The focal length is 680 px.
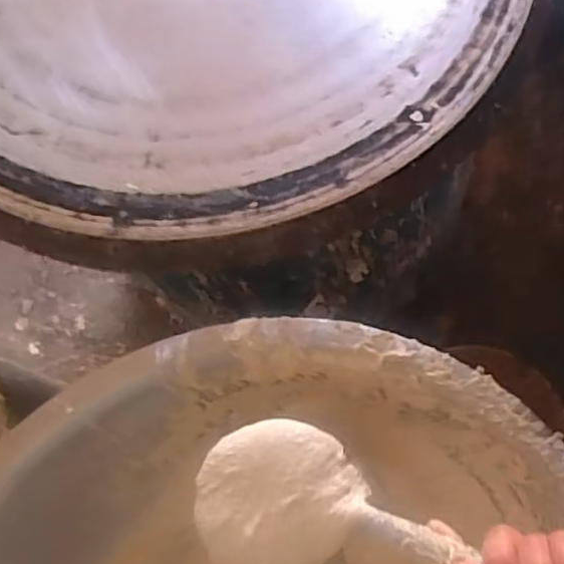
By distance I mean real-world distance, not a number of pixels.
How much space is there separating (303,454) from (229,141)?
25.7 centimetres

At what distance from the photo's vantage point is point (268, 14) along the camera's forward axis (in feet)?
1.982

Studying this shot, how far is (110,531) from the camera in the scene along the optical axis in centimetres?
67.9

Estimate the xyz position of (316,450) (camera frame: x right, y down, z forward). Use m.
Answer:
(0.029, 0.120, 0.500)

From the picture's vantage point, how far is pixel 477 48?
562mm

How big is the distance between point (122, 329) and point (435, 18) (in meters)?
0.931

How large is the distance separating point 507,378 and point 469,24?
0.475 m

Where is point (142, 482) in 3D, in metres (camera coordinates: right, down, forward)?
(-0.121, 0.183, 0.674)

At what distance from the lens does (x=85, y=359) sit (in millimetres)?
1331

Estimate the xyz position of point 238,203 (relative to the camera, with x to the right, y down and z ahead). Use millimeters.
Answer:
(-30, -64, 559)

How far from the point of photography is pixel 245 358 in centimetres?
56.6

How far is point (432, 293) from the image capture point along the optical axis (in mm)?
1216

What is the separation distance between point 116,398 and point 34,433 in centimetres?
6.3

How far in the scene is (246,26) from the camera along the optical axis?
60.0 centimetres

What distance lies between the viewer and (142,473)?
66.8 cm

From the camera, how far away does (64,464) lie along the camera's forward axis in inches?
23.70

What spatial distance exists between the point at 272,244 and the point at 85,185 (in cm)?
15.7

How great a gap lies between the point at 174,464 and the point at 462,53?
1.507 ft
